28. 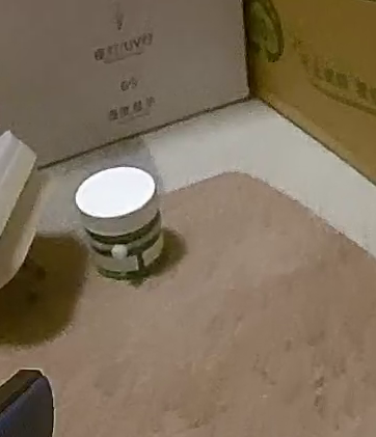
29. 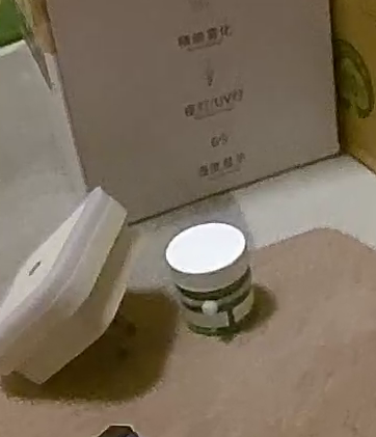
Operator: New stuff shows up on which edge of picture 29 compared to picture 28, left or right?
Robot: Left.
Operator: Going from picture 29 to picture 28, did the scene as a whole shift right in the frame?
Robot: No.
